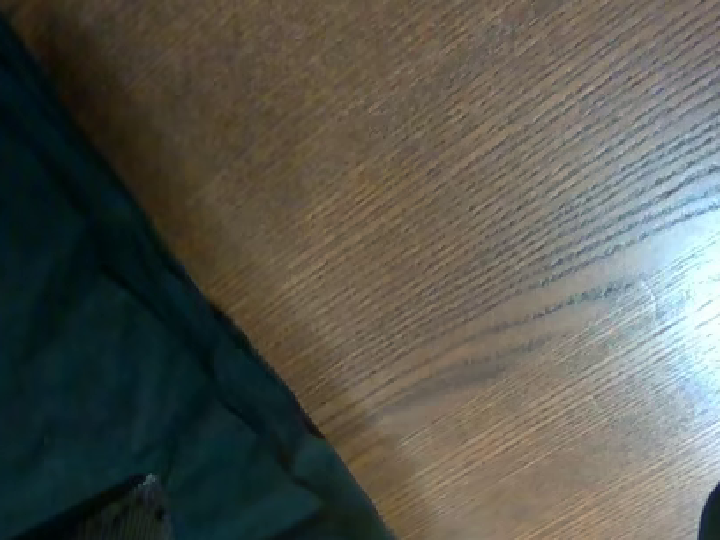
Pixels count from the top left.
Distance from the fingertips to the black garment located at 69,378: 15 centimetres.
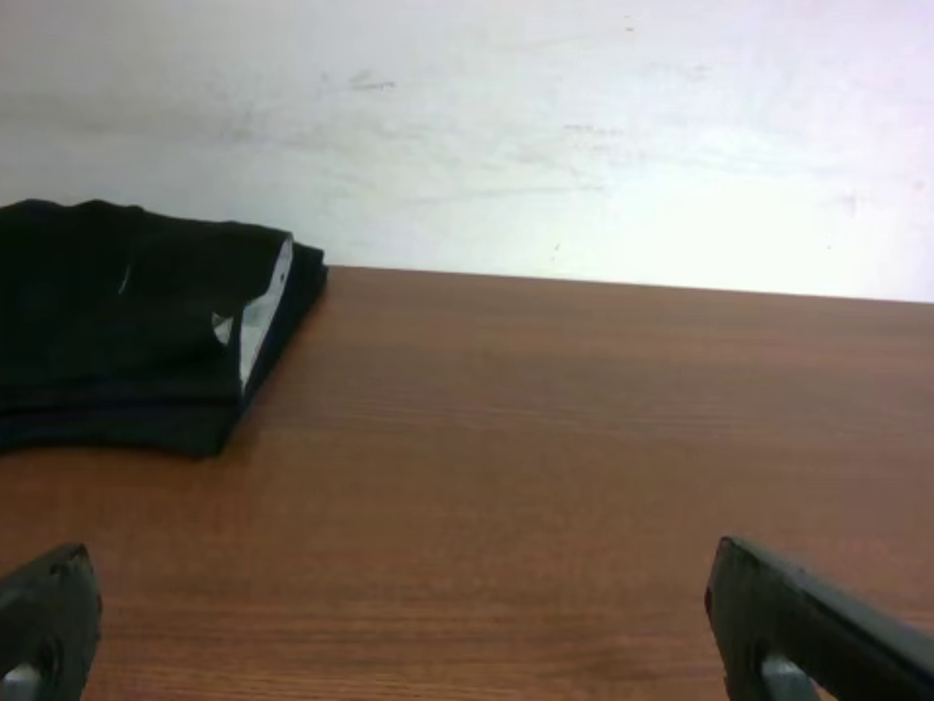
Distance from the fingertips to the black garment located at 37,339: 37 centimetres.
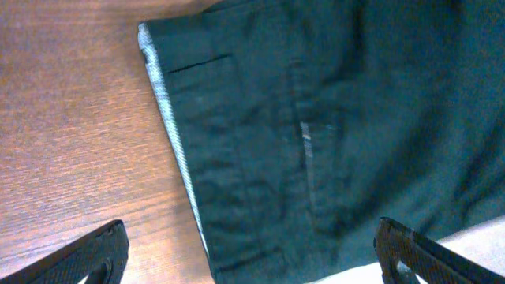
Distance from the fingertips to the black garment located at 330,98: 18 centimetres.
